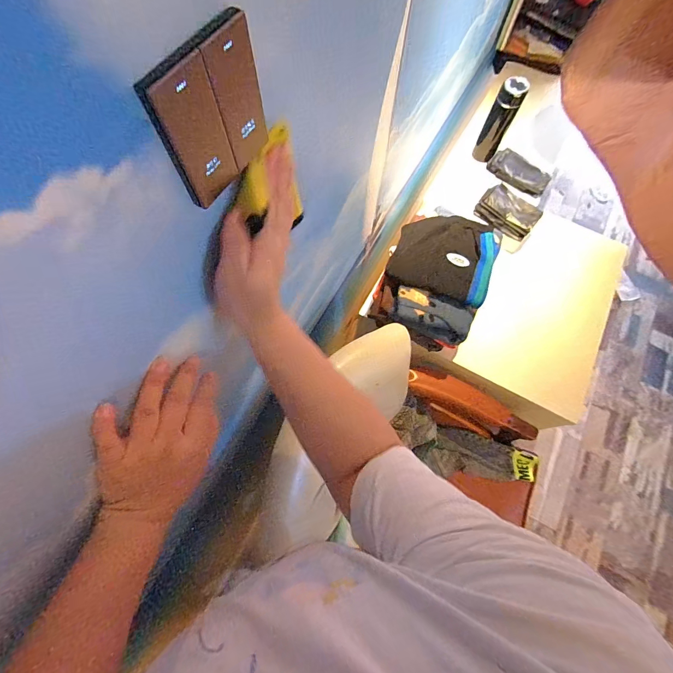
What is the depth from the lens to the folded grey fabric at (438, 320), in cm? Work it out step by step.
Edges: (393, 301), (469, 331)
Actual size across the view ≈ 19.0 cm
Apparent size = √((469 − 393)² + (331 − 301)²) = 82 px
Focal length ≈ 340 px
Depth = focal length × actual size ÷ apparent size = 340 × 19.0 ÷ 82 = 78.8 cm
